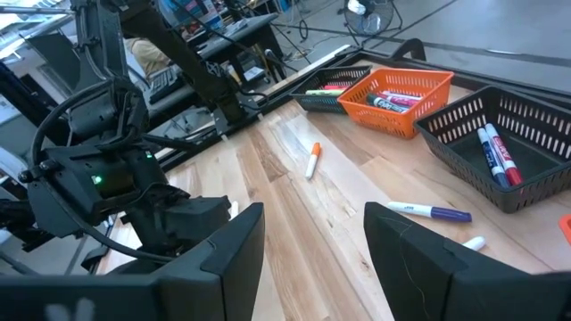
Operator: what move, relative to the hand itself, reaches the purple-capped marker @ (x=433, y=212)
Round it.
Robot: The purple-capped marker @ (x=433, y=212) is 15 cm to the right, 10 cm down and 18 cm forward.
Operator: Estimate how much forward motion is left before the fingertips draw even with the orange basket @ (x=425, y=84). Round it.
Robot: Still 38 cm.
Operator: Is the orange-capped marker @ (x=316, y=151) at a distance of less than 60 cm from the tips of the gripper fingers? True or false?
Robot: True.
